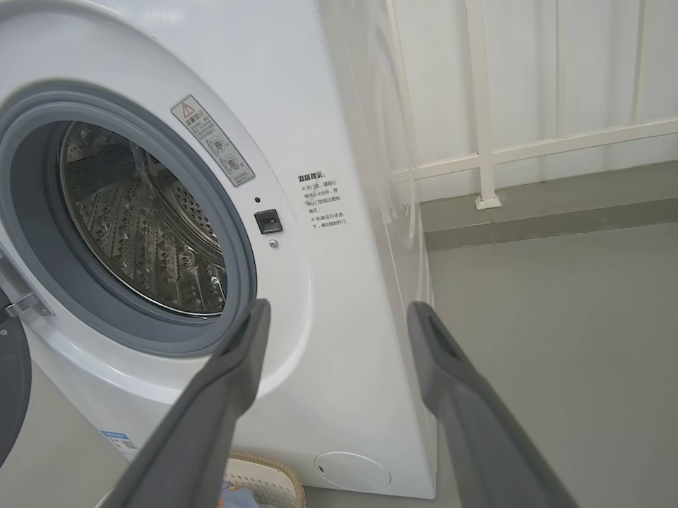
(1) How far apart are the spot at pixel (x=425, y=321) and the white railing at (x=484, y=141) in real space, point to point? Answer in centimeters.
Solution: 98.7 centimeters.
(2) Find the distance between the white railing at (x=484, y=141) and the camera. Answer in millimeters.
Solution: 951 millimeters.
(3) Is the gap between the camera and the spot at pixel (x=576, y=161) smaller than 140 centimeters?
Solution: Yes.
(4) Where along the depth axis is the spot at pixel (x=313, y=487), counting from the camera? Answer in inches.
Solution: 20.3 inches.
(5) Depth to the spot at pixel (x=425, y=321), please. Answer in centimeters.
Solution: 9.5 centimeters.
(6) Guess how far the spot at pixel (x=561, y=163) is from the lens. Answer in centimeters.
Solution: 104.2 centimeters.
